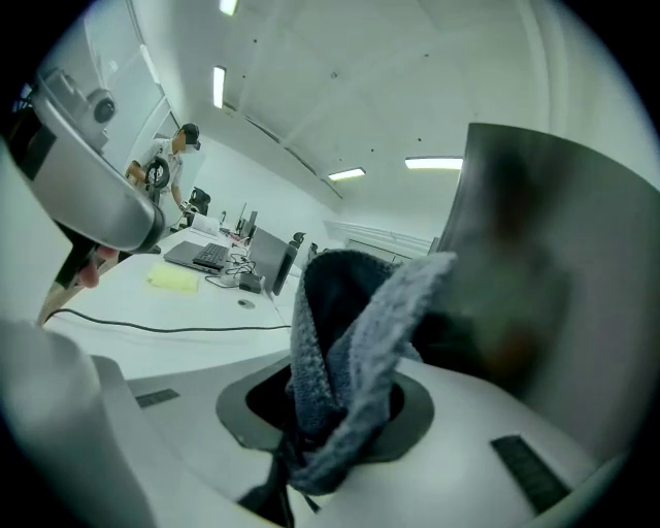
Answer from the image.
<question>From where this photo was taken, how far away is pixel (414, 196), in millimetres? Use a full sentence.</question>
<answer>Pixel (414, 196) has a depth from the camera of 3305mm.</answer>
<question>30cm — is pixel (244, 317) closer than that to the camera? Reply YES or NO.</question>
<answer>NO.</answer>
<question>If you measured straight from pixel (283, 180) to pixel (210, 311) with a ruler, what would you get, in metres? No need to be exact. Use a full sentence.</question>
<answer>The estimated distance from pixel (210, 311) to pixel (283, 180) is 4.72m.</answer>
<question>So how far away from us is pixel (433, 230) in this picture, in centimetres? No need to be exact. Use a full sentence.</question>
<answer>The range from the camera to pixel (433, 230) is 291cm.</answer>
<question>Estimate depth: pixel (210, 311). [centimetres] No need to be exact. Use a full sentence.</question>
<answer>The camera is separated from pixel (210, 311) by 39cm.</answer>
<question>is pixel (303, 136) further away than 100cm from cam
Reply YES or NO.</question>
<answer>YES.</answer>
